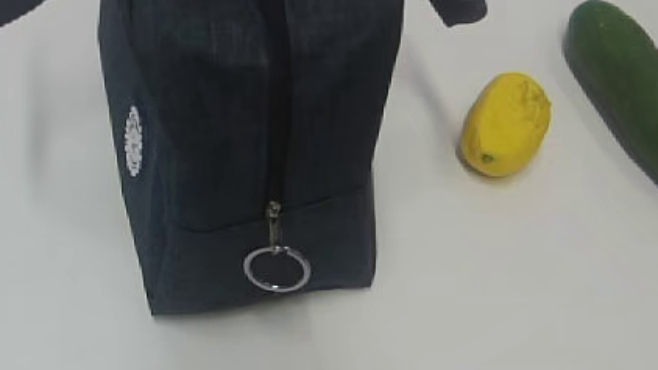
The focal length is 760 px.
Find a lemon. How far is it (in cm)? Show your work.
Position in the image: (505, 127)
Endpoints: (482, 174), (531, 76)
Span in the image = √((531 − 482)² + (174 − 76)²) = 110 px
Actual span ≈ 7.2 cm
Depth = focal length × actual span ÷ span in the image = 760 × 7.2 ÷ 110 = 49.7 cm
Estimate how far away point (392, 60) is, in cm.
32.8
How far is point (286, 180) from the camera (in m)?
0.347
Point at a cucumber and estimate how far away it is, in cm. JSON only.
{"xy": [650, 103], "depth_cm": 50.2}
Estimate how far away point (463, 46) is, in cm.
57.8
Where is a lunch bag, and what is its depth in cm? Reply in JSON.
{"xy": [250, 85], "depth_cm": 30.7}
